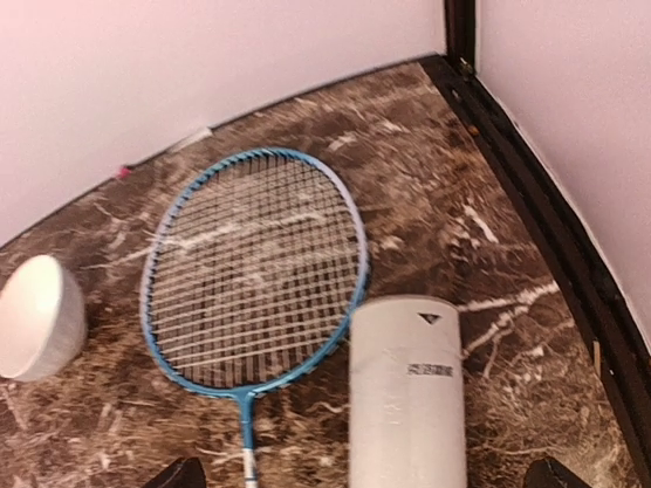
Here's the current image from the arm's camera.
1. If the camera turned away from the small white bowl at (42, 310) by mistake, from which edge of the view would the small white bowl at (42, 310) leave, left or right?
left
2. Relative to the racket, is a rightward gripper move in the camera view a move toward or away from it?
away from
